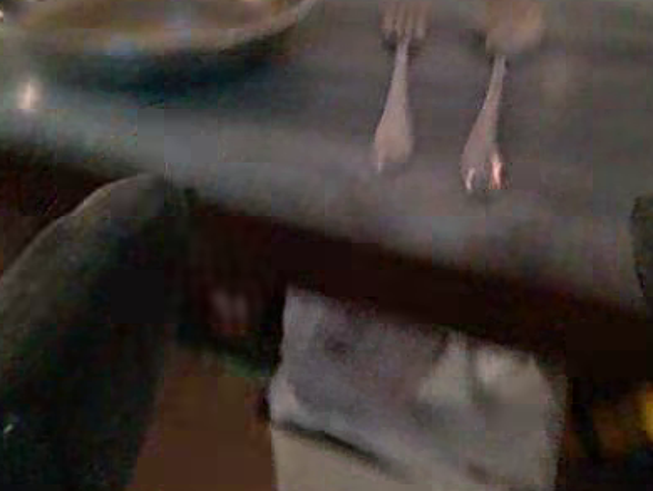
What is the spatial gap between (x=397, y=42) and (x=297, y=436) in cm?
51.5

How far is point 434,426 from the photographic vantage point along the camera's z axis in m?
0.713

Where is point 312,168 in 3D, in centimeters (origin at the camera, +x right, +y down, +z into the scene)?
(-0.6, -3.0, 26.5)

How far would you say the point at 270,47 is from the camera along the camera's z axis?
12.43 inches

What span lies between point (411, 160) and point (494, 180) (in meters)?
0.034

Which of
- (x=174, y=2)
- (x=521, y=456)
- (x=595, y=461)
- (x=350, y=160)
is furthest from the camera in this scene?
(x=595, y=461)

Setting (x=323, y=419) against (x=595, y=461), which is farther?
(x=595, y=461)

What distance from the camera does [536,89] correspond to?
0.321 metres

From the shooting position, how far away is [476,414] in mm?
719

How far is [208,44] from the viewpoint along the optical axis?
0.282 metres

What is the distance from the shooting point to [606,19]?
0.398 metres

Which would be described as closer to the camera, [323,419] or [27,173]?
[27,173]

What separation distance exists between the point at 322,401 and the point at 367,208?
0.523 m

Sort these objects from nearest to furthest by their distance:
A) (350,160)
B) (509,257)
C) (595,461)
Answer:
(509,257), (350,160), (595,461)

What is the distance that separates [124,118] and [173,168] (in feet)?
0.141

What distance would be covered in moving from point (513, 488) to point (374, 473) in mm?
149

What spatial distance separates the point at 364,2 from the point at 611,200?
0.699 feet

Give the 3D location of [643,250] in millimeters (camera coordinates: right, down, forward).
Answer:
(46, 1, 96)

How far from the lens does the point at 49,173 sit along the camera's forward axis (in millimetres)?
275

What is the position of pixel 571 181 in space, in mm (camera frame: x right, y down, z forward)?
(97, -25, 261)

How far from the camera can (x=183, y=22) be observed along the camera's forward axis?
1.155 ft

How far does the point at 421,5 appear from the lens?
0.396 m

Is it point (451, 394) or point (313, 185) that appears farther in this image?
point (451, 394)
